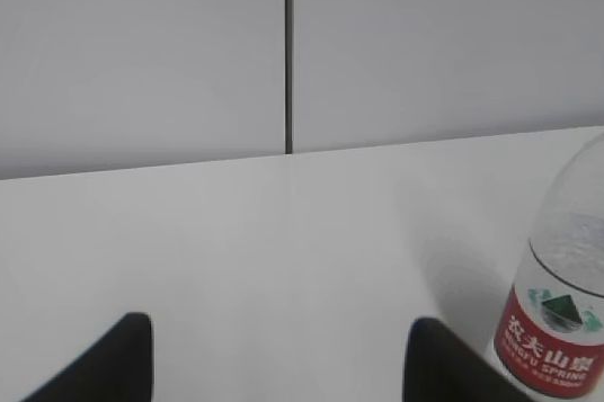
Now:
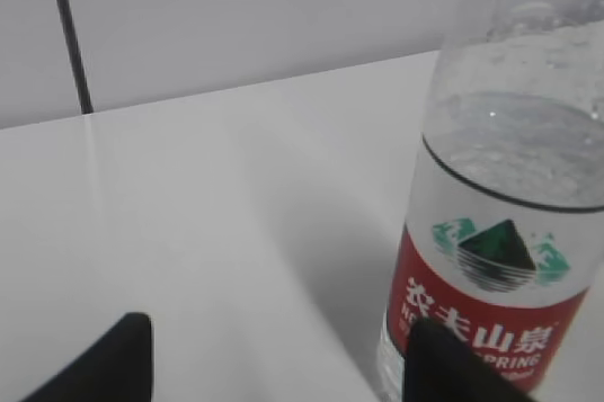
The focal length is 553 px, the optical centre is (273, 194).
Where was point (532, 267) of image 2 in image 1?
[580, 322]
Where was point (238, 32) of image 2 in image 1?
[407, 104]
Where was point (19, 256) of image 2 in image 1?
[255, 254]
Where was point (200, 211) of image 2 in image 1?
[369, 240]
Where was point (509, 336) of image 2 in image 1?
[566, 358]
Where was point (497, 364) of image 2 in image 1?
[558, 374]
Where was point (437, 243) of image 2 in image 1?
[530, 299]
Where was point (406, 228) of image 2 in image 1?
[513, 287]
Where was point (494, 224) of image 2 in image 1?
[561, 295]
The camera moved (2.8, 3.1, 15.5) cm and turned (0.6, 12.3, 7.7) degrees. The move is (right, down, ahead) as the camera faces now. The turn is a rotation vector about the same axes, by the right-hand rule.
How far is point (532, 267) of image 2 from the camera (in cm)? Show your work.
In image 1: (580, 322)
Lens distortion: small
With the camera's turn undone = (580, 322) rotated by (-0.6, -12.3, -7.7) degrees = (453, 285)
Shift in x = 453 - 532 = -79 px
Pixels from centre = 453 - 273 = 180 px
Depth = (focal length · move right - pixels from centre · move ahead) / shift = (553 · 2.8 - 180 · 15.5) / (-79) = (1548.4 - 2790) / (-79) = -1241.6 / (-79) = 15.7 cm
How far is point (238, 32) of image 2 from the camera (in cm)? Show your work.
In image 1: (407, 104)
Lens distortion: small
With the camera's turn undone = (407, 104) rotated by (-0.6, -12.3, -7.7) degrees = (274, 103)
Shift in y = 103 - 32 = 71 px
Pixels from centre = 103 - 194 = -91 px
Depth = (focal length · move down - pixels from centre · move ahead) / shift = (553 · 3.1 - (-91) · 15.5) / 71 = (1714.3 - (-1410.5)) / 71 = 3124.8 / 71 = 44.0 cm
